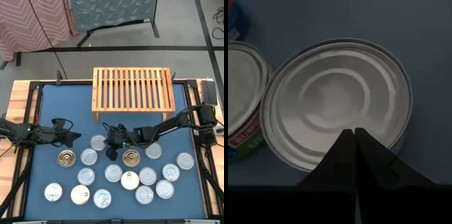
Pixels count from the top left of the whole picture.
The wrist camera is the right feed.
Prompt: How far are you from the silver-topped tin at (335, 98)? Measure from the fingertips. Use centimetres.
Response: ~3.3 cm

